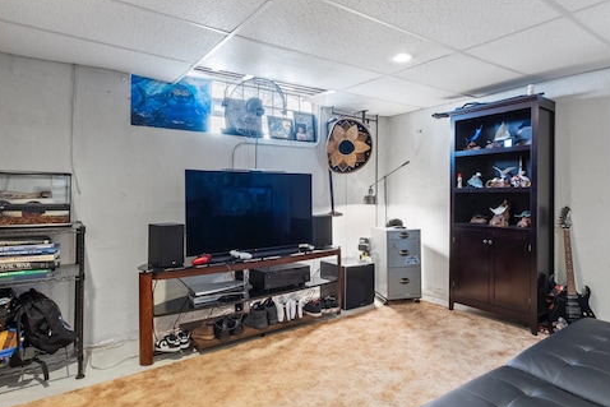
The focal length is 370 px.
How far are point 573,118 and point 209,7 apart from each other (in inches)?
121

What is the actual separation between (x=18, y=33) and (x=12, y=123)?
0.70 metres

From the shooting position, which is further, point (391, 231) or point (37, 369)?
point (391, 231)

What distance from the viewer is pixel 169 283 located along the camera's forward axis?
336 centimetres

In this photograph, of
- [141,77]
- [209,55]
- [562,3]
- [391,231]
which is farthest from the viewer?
[391,231]

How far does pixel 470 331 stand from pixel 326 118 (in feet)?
8.74

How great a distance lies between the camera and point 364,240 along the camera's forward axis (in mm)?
4198

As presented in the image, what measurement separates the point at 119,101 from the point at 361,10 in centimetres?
217

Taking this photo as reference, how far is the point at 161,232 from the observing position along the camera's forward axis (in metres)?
2.82

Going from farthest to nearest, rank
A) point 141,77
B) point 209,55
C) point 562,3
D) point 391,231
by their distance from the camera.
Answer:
point 391,231 > point 141,77 > point 209,55 > point 562,3

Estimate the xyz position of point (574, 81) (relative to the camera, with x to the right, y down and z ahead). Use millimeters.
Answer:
(2374, -1075, 2965)

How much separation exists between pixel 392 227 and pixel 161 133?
99.9 inches

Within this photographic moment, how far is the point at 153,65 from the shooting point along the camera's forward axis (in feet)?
9.53

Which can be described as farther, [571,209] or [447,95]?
[447,95]

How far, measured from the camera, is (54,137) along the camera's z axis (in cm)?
291

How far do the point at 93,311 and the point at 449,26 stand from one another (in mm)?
3301

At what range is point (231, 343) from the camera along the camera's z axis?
309 centimetres

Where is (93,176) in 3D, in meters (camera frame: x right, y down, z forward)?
(-1.64, -0.22, 3.05)

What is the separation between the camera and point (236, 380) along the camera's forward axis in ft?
8.19

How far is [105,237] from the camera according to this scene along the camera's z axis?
122 inches

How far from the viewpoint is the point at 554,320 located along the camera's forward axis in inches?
118

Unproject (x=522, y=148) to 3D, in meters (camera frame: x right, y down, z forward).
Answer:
(1.91, -0.48, 3.04)

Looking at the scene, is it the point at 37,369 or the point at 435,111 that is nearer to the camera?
the point at 37,369
